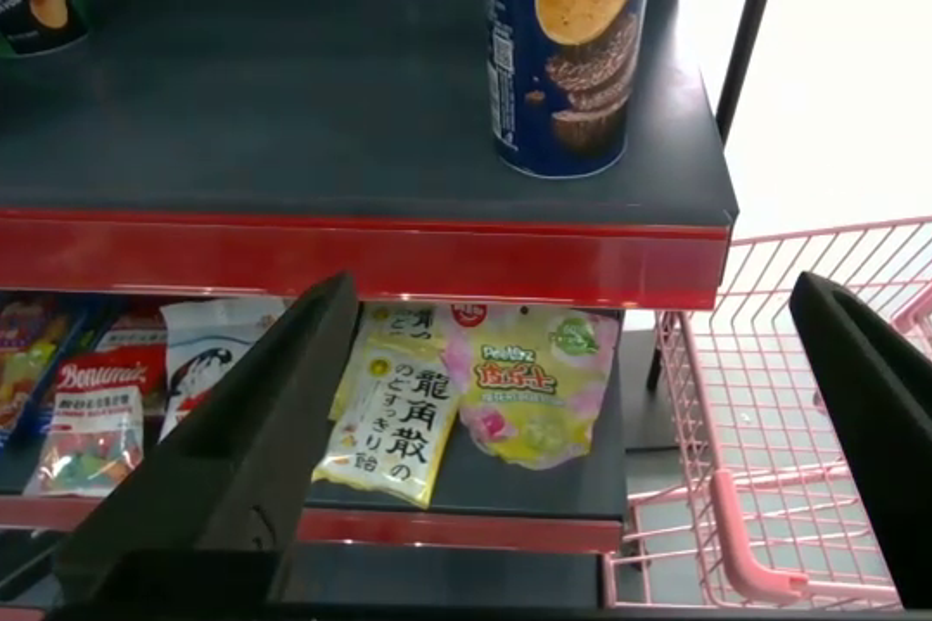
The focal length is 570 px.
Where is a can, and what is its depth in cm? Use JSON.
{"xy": [566, 42], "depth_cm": 20.9}
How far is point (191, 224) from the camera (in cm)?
25.6
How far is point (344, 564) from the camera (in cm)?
92.7
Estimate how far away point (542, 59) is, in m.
0.215
